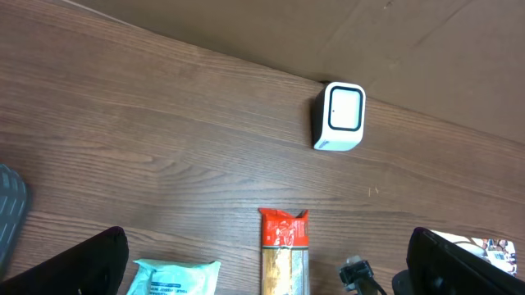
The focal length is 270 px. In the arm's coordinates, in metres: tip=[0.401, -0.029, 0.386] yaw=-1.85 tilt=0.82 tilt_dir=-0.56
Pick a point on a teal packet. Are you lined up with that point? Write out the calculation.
Teal packet: at (165, 278)
Spot straight below the gripper: (198, 237)
Error right in the picture ≈ -0.046 m
Error up in the picture ≈ -0.060 m
Picture right, in the arm's axes = (cos(yaw), sin(yaw)) = (cos(-1.85), sin(-1.85)) = (-0.276, -0.961)
Picture up, in the arm's axes = (-sin(yaw), cos(yaw)) = (0.961, -0.276)
Move = error right × picture right + error up × picture up = -0.046 × (-0.276, -0.961) + (-0.060) × (0.961, -0.276) = (-0.045, 0.061) m
Target = tip + move = (0.401, -0.029) + (-0.045, 0.061) = (0.356, 0.032) m
Distance to move = √((-0.045)² + 0.061²) = 0.076 m
Lined up (within 0.02 m)? 0.076 ≥ 0.02, so no
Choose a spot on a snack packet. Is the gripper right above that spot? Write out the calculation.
Snack packet: at (285, 228)
Spot straight below the gripper: (198, 237)
Error right in the picture ≈ 0.155 m
Error up in the picture ≈ 0.016 m
Picture right, in the arm's axes = (cos(yaw), sin(yaw)) = (cos(-1.85), sin(-1.85)) = (-0.276, -0.961)
Picture up, in the arm's axes = (-sin(yaw), cos(yaw)) = (0.961, -0.276)
Move = error right × picture right + error up × picture up = 0.155 × (-0.276, -0.961) + 0.016 × (0.961, -0.276) = (-0.027, -0.153) m
Target = tip + move = (0.401, -0.029) + (-0.027, -0.153) = (0.374, -0.182) m
Distance to move = √((-0.027)² + (-0.153)²) = 0.155 m
Lined up (within 0.02 m)? 0.155 ≥ 0.02, so no
